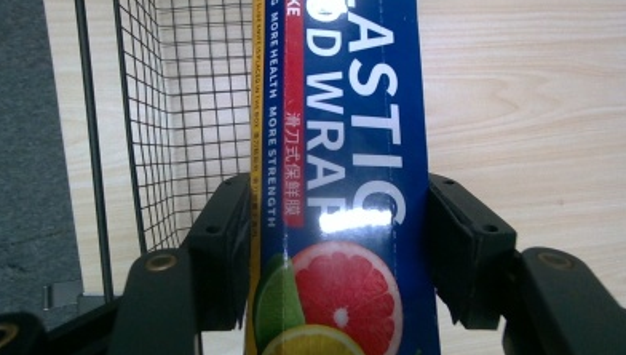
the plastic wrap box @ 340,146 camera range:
8.6 centimeters
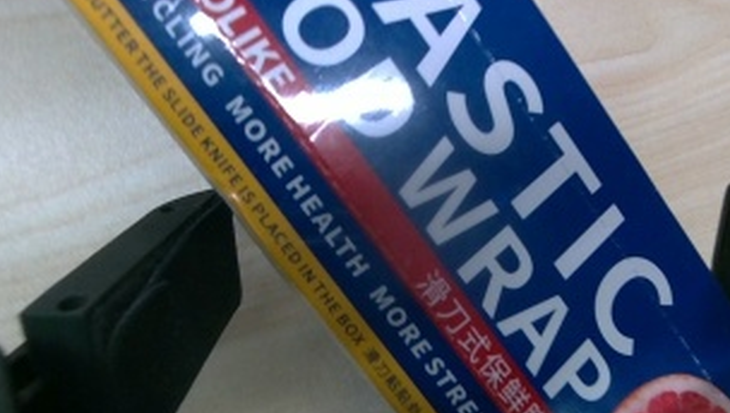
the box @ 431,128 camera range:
6.6 centimeters
